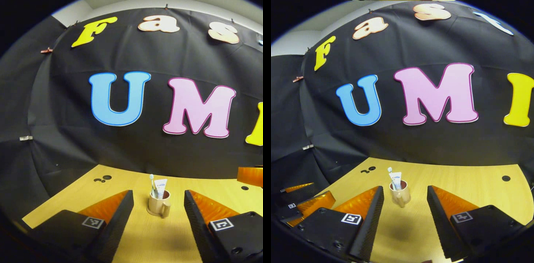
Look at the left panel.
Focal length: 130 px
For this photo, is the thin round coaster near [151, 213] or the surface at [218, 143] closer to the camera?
The thin round coaster near [151, 213], I think.
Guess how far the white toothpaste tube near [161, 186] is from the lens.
It's roughly 40.5 cm from the lens.
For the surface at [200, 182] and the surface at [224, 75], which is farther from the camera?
It would be the surface at [200, 182].
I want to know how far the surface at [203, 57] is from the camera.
The surface at [203, 57] sits about 45.6 cm away.
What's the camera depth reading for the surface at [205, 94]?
Around 50.2 cm.
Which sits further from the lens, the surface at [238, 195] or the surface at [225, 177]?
The surface at [225, 177], I'd say.
